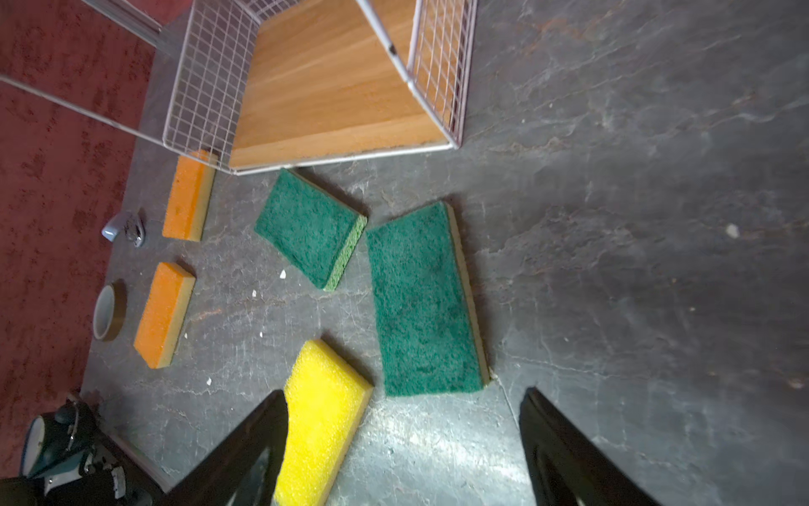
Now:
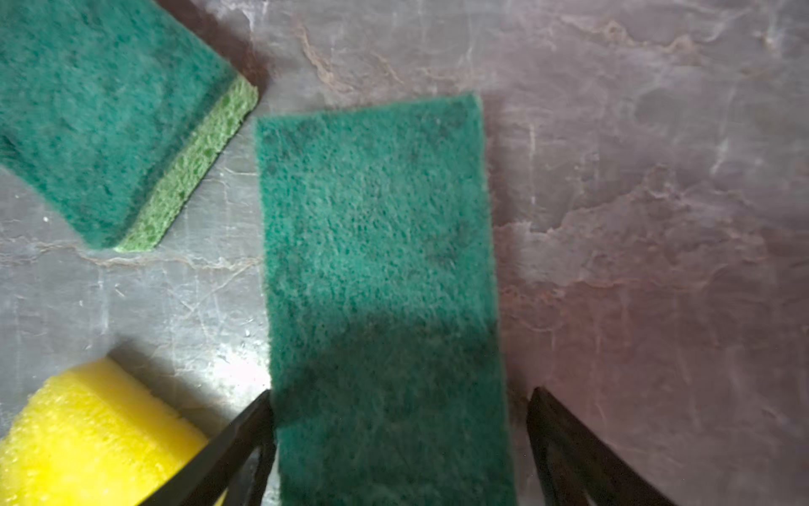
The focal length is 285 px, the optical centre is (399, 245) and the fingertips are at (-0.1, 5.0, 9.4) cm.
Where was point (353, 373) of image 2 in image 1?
[406, 325]
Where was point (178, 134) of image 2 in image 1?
[341, 242]
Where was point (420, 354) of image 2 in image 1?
[430, 313]
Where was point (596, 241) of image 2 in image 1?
[525, 251]
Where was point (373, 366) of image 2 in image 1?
[413, 321]
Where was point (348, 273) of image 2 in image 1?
[400, 283]
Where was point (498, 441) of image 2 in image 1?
[467, 349]
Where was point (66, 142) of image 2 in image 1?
[309, 253]
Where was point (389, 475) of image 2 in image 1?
[423, 368]
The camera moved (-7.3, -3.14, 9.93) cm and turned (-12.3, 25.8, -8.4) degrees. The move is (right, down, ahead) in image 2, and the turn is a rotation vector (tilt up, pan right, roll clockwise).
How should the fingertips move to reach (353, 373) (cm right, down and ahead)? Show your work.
Same point in image 1: (406, 325)
Lens distortion: small
With the camera's turn undone = (406, 325) rotated by (12.3, -25.8, 8.4) degrees = (264, 256)
Shift in y = 256 - 373 = -117 px
Pixels from centre = 256 - 245 = 11 px
Depth = (focal length * move down - pixels from centre * move ahead) / shift = (285 * (-3.14) - 11 * 9.93) / (-117) = (-894.9 - 109.23) / (-117) = -1004.13 / (-117) = 8.6 cm
Right of the camera: about -1.4 cm
Down from the camera: about 3.6 cm
From the fingertips = (right, down, depth) - fingertips = (-1.4, 3.6, 8.6) - (-0.1, 5.0, 9.4) = (-1.3, -1.4, -0.8) cm
Is that point where the fingertips would close? maybe
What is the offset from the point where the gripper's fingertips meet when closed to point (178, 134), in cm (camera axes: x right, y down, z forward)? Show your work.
Same point in image 1: (341, 242)
Lens distortion: small, but non-square pixels can throw off triangulation
Depth by eye: about 8.8 cm
Right of the camera: about -6.8 cm
Down from the camera: about -3.2 cm
From the fingertips = (right, down, depth) - fingertips = (-6.8, -3.2, 8.8) - (-0.1, 5.0, 9.4) = (-6.7, -8.2, -0.6) cm
Is that point where the fingertips would close? no
